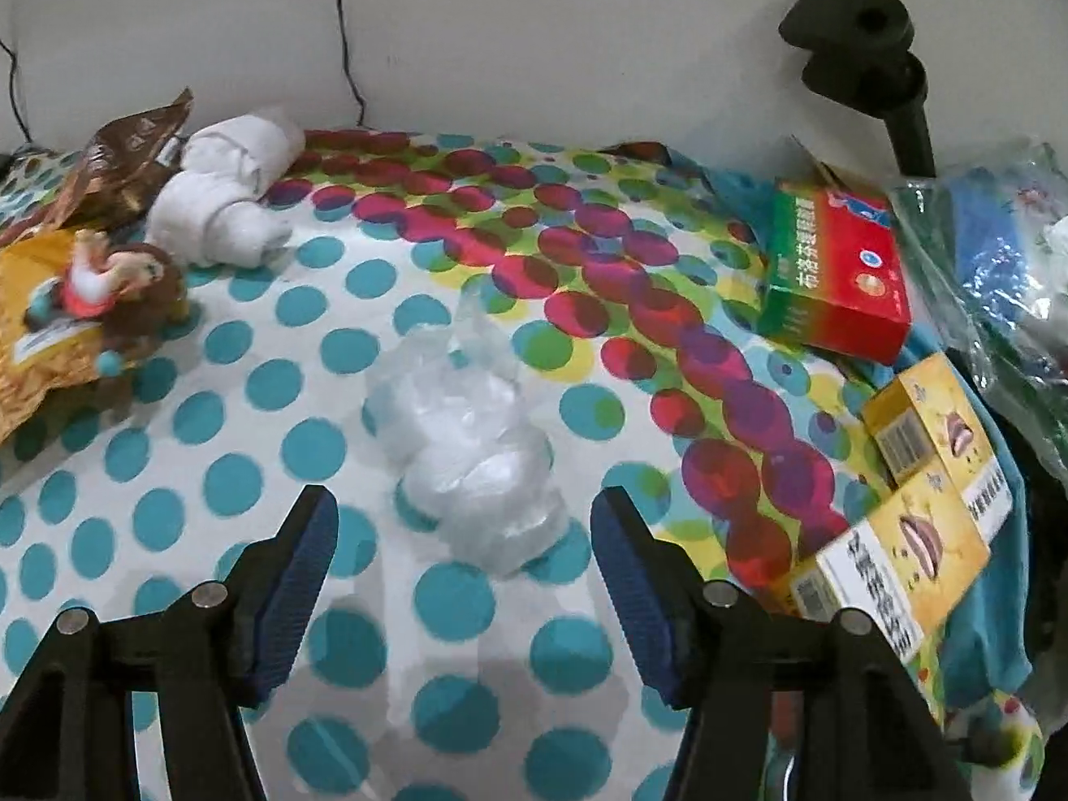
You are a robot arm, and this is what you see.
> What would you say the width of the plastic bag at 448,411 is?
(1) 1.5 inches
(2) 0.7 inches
1
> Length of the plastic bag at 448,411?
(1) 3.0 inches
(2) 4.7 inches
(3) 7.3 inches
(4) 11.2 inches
1
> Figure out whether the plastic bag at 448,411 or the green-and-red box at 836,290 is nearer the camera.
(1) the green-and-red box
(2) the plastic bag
2
